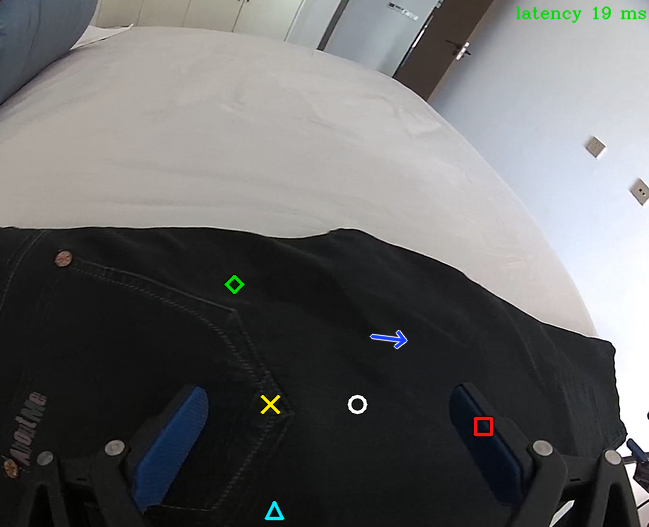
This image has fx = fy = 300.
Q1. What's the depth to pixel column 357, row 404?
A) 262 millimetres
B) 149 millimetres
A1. B) 149 millimetres

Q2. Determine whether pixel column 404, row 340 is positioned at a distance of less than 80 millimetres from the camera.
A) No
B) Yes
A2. A) No

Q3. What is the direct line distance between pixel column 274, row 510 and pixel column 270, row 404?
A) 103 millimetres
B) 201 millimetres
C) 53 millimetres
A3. C) 53 millimetres

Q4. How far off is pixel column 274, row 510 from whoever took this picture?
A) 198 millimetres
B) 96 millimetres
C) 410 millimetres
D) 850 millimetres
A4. B) 96 millimetres

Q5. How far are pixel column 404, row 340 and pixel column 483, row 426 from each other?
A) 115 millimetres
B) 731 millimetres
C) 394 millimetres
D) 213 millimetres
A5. A) 115 millimetres

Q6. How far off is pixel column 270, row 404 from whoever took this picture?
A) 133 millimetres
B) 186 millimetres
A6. A) 133 millimetres

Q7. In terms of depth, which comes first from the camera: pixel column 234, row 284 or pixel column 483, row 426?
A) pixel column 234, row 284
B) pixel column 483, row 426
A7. B) pixel column 483, row 426

